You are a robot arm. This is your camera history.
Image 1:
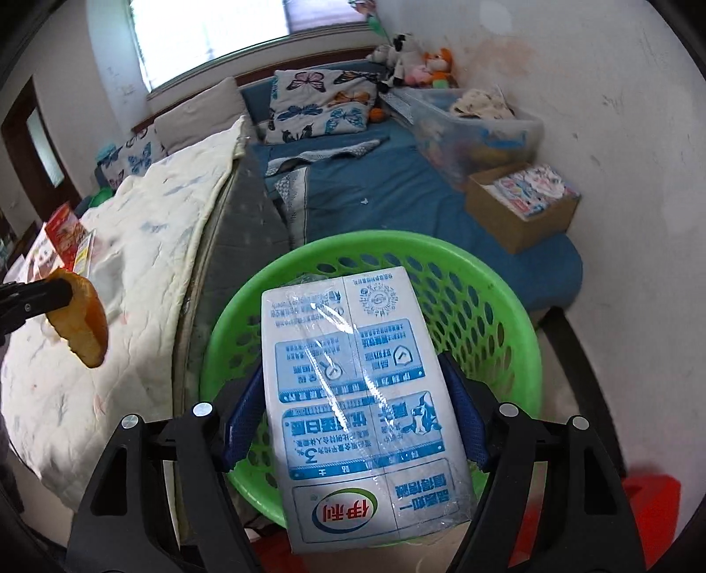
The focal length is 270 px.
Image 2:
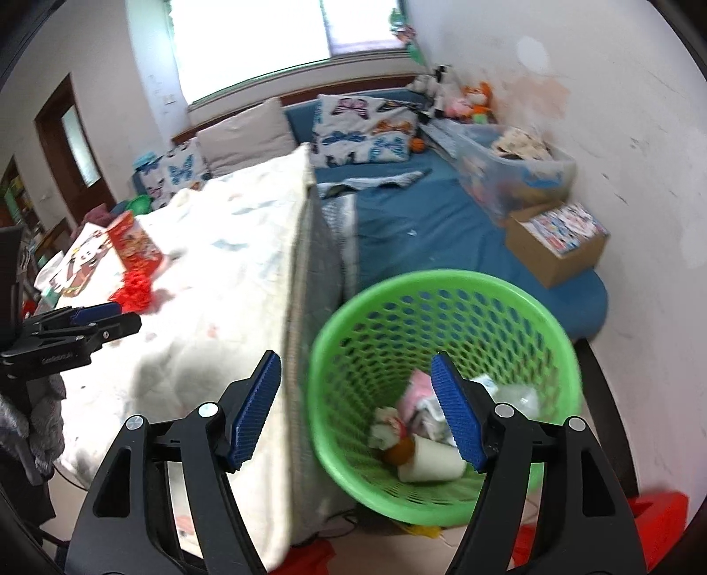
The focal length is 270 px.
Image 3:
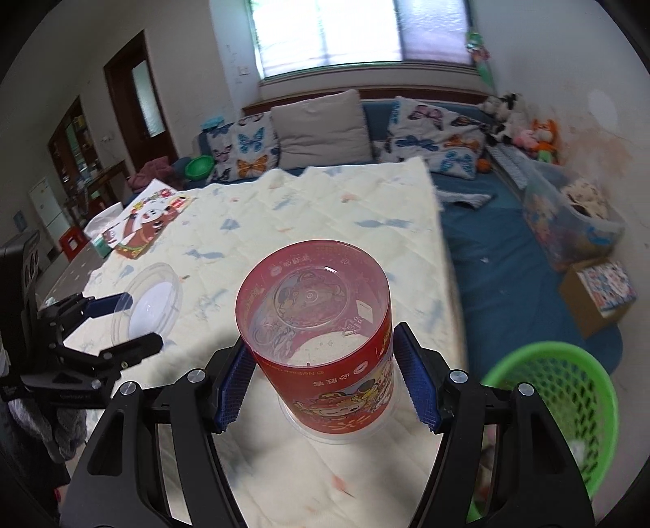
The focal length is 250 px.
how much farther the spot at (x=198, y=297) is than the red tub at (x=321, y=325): 25.7cm
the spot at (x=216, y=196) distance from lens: 59.9cm
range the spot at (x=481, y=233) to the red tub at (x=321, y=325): 91.3cm
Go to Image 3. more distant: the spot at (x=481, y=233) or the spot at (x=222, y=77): the spot at (x=222, y=77)
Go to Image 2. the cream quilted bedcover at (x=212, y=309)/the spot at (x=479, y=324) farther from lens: the spot at (x=479, y=324)
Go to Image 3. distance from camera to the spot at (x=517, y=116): 90.2cm
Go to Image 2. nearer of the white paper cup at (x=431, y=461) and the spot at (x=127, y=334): the spot at (x=127, y=334)
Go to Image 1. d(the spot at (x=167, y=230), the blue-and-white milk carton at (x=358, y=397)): 33.0cm
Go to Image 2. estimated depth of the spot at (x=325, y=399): 24.2cm
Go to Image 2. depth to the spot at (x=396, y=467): 34.2cm
